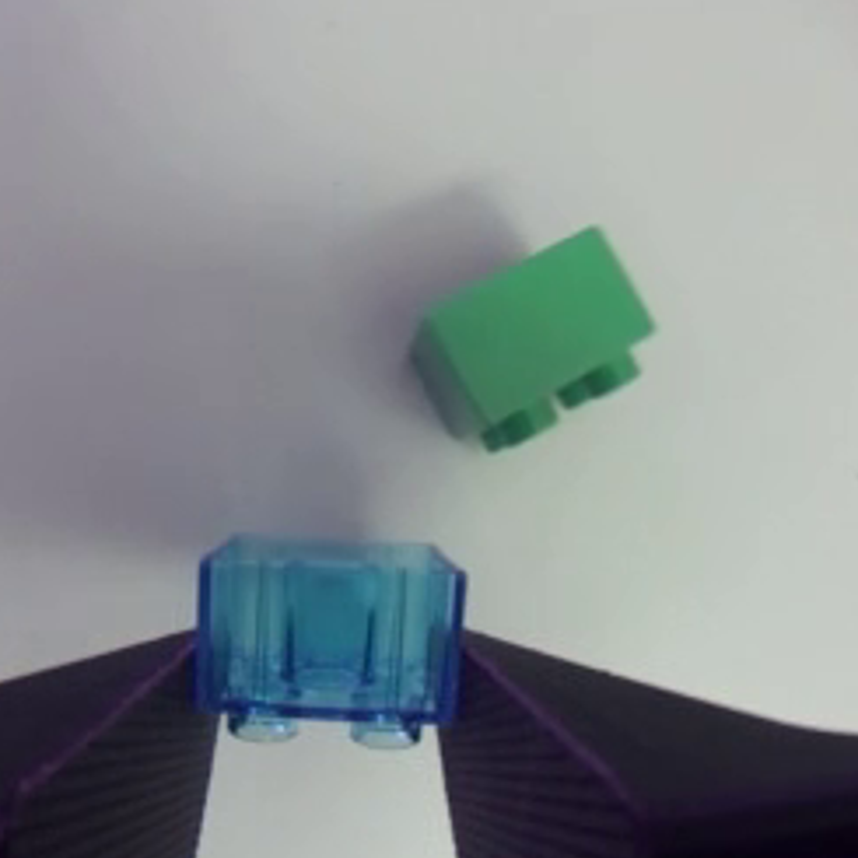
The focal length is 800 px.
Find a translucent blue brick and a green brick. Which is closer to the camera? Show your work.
Translucent blue brick: pixel (337, 635), depth: about 9.0 cm
Green brick: pixel (541, 337), depth: about 11.3 cm
Compare the depths: 9.0 < 11.3
Closer: translucent blue brick
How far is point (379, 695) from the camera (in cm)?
9.0
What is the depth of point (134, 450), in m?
0.144
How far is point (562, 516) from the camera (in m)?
0.142
